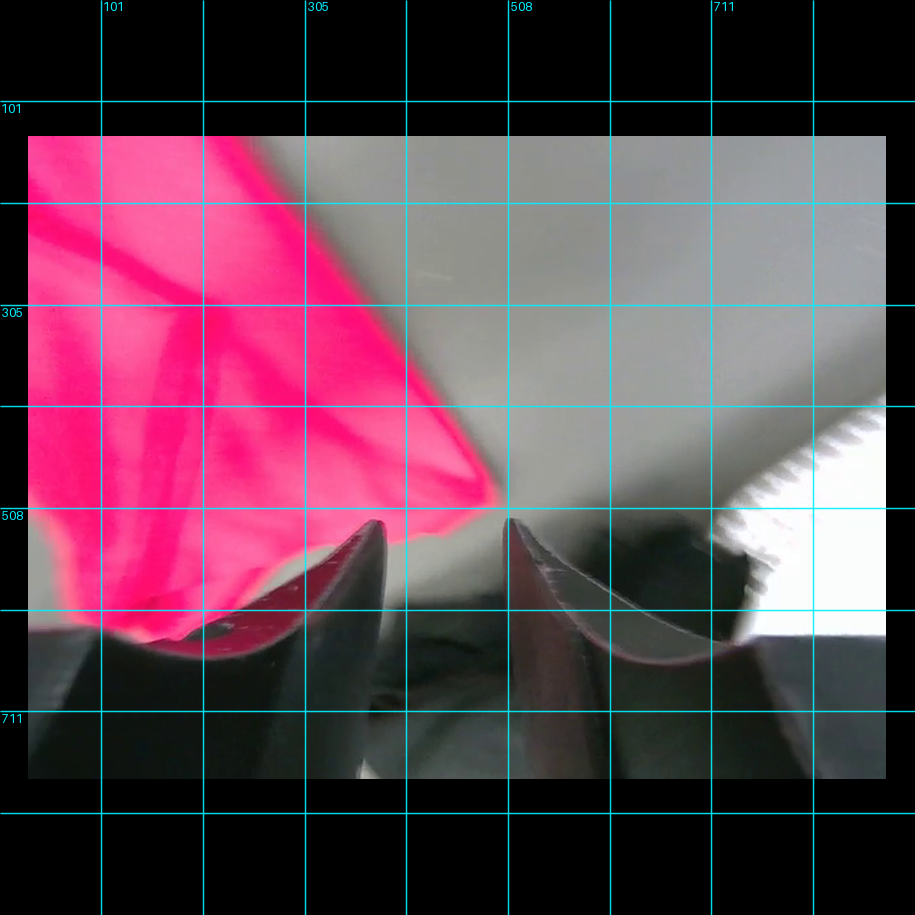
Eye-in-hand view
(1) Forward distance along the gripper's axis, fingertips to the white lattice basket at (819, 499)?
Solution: 6 centimeters
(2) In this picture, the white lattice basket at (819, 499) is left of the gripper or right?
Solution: right
